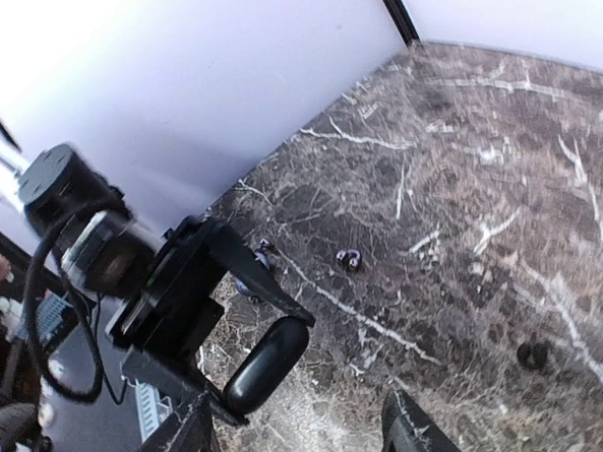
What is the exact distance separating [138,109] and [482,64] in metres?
0.635

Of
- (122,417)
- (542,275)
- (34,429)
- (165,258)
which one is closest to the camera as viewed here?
(165,258)

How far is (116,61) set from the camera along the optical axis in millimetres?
540

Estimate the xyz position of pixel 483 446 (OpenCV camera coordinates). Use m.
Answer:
(0.140, 0.167, 0.204)

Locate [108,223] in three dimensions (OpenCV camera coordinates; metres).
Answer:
(-0.083, -0.001, 0.134)

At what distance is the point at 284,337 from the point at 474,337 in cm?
18.5

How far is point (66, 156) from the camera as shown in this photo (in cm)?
20.1

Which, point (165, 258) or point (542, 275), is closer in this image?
point (165, 258)

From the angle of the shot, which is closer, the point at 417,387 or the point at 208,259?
the point at 208,259

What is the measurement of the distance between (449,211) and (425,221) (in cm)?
3.0

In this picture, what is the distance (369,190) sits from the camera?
1.511 feet

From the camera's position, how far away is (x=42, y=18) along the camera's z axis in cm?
43.6

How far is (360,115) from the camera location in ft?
1.977

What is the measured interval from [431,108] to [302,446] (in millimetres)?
493

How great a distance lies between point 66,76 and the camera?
0.510 meters

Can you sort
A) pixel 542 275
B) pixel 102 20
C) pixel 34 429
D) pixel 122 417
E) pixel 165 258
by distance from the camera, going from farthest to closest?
pixel 34 429, pixel 102 20, pixel 122 417, pixel 542 275, pixel 165 258

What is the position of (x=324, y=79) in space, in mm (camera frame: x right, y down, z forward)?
(52, -322, 722)

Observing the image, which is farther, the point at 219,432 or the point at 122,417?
the point at 122,417

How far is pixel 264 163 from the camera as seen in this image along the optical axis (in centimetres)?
68.2

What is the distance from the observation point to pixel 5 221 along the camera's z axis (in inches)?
21.99

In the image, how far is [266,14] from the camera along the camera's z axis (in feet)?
2.005

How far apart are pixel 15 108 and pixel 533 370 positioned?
850 mm

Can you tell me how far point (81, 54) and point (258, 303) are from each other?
1.810ft
